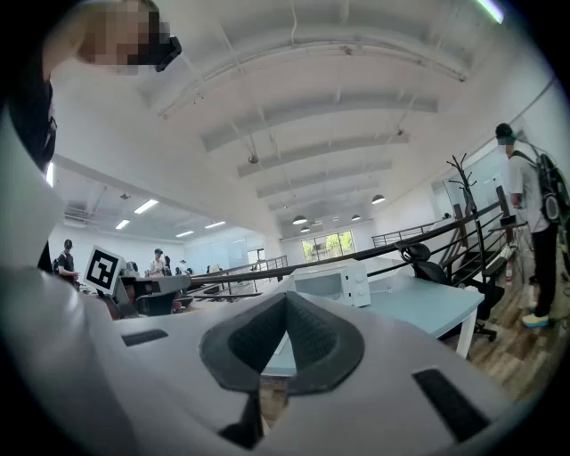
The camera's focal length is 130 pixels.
far object the microwave at (334, 280) vs the surface at (291, 134) = surface at (291, 134)
the surface at (296, 117) camera range (m) = 2.17
which nearer the surface at (297, 108) or the surface at (285, 176) = surface at (297, 108)
